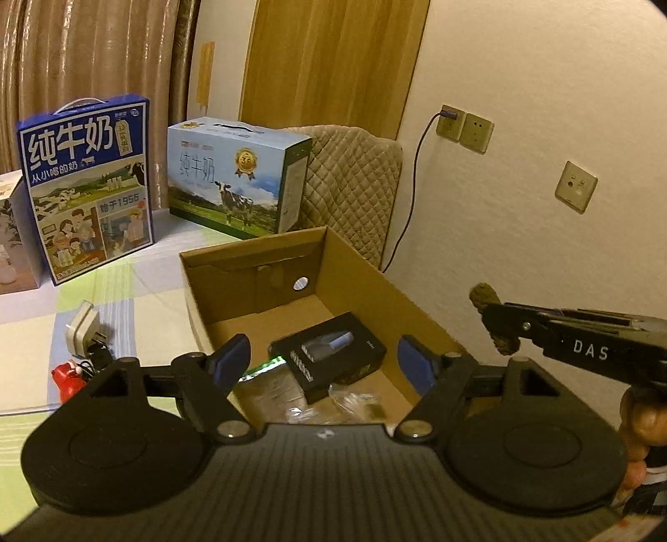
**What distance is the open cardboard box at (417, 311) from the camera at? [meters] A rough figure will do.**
0.34 meters

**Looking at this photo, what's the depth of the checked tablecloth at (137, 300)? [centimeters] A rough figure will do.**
43 centimeters

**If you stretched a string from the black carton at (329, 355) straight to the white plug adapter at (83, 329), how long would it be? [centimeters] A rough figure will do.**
32 centimeters

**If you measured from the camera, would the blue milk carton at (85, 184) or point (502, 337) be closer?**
point (502, 337)

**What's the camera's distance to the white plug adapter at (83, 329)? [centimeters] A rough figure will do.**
30 centimeters

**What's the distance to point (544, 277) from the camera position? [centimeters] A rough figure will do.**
62 centimeters

